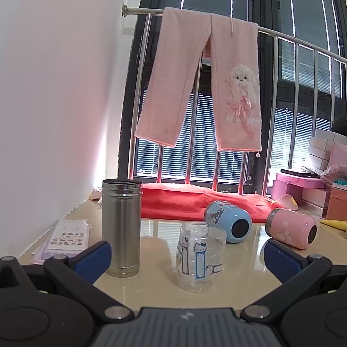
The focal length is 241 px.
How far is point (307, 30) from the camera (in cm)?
118.3
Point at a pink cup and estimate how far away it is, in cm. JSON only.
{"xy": [291, 231], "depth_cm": 51.1}
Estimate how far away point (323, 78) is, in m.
1.193
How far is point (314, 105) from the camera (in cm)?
112.9
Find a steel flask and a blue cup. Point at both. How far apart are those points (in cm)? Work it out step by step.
Steel flask: pixel (121, 227), depth ≈ 34.2 cm
Blue cup: pixel (228, 222), depth ≈ 52.0 cm
Offset across the image ≈ 18.7 cm
Depth offset = 52.0 - 34.2 = 17.8 cm
Straight-line distance = √(offset across the image² + depth offset²) = √(18.7² + 17.8²) = 25.8 cm
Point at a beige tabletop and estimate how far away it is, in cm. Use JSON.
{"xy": [241, 277], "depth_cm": 38.4}
